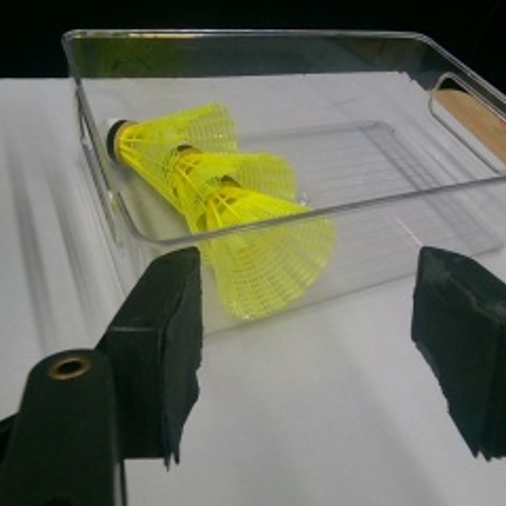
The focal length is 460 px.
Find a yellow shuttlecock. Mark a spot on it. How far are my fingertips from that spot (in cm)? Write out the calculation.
Where the fingertips would meet: at (305, 279), depth ≈ 11.2 cm
Yellow shuttlecock: at (199, 127), depth ≈ 25.1 cm
Forward = object depth - fingertip depth = 25.1 - 11.2 = 13.9 cm
Right of the fingertips ≈ -4.7 cm
Down from the fingertips ≈ -7.5 cm
Distance = √(forward² + right² + down²) = √(13.9² + (-4.7)² + (-7.5)²) = 16.5 cm
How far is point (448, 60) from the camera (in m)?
0.33
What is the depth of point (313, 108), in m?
0.36
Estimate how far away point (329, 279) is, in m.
0.23
